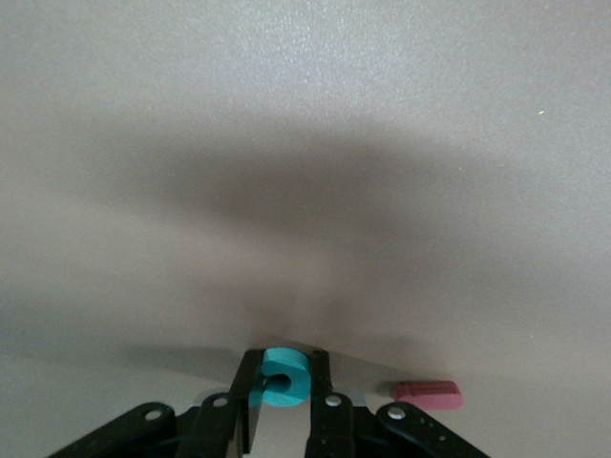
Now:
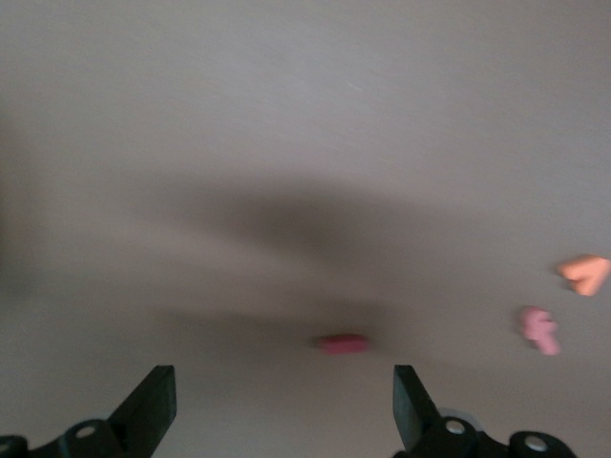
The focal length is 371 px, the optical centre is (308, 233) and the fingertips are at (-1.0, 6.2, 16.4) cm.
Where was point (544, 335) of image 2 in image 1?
out of view
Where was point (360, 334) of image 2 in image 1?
[449, 381]
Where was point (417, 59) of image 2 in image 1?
out of view
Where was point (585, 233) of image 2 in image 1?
out of view
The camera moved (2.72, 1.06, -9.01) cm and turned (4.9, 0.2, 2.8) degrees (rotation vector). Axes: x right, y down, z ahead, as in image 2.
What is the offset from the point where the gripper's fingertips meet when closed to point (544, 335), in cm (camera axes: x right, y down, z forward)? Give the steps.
Same point in image 1: out of view, so can't triangulate
Estimated depth ≈ 23.7 cm
Right of the camera ≈ 15.3 cm
Down from the camera ≈ 6.6 cm
Offset = (right, down, depth) − fingertips = (15.3, 6.6, 23.7) − (-1.0, 6.2, 16.4) = (16.3, 0.4, 7.3) cm
If I closed now, would that point be between the fingertips? no
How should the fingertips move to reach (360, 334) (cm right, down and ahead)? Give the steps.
Same point in image 1: (449, 381)
Lens distortion: small
Without the rotation = (449, 381) rotated by (-4.9, -0.2, -2.8) degrees = (461, 411)
Parallax in x = 461 − 360 = 101 px
Pixels from centre = 461 − 308 = 153 px
Depth = (focal length × move right − pixels from centre × move ahead) / parallax = (371 × 2.72 − 153 × (-9.01)) / 101 = (1009.12 − (-1378.53)) / 101 = 2387.65 / 101 = 23.6 cm
Right of the camera = (x − centre x) × depth / focal length = (360 − 308) × 23.6 / 371 = 3.3 cm
Down from the camera = (y − centre y) × depth / focal length = (334 − 233) × 23.6 / 371 = 6.4 cm
Offset = (right, down, depth) − fingertips = (3.3, 6.4, 23.6) − (-1.0, 6.2, 16.4) = (4.3, 0.2, 7.2) cm
If I closed now, would that point be between the fingertips? no
